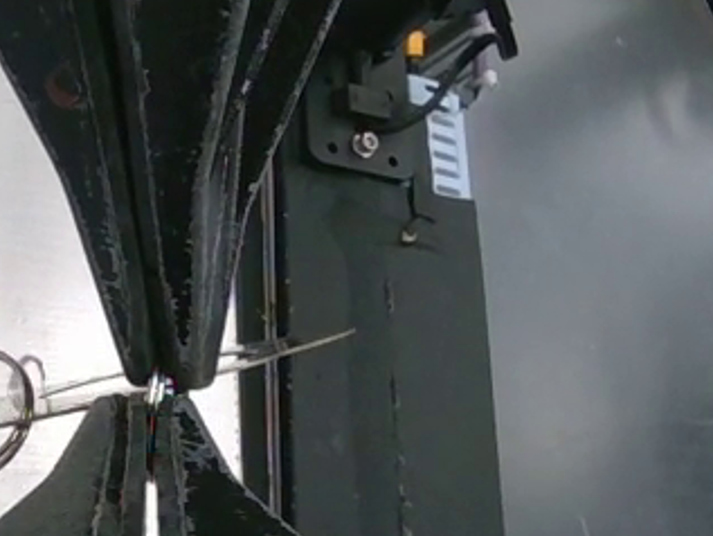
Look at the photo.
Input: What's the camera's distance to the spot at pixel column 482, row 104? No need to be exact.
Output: About 61 centimeters.
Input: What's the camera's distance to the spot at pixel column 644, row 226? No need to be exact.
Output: About 67 centimeters.
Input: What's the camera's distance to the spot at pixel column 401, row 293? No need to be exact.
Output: About 53 centimeters.
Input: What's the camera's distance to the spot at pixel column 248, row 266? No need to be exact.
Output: About 49 centimeters.
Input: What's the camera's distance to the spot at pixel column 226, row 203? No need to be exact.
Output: About 15 centimeters.
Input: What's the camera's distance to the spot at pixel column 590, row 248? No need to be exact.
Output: About 63 centimeters.
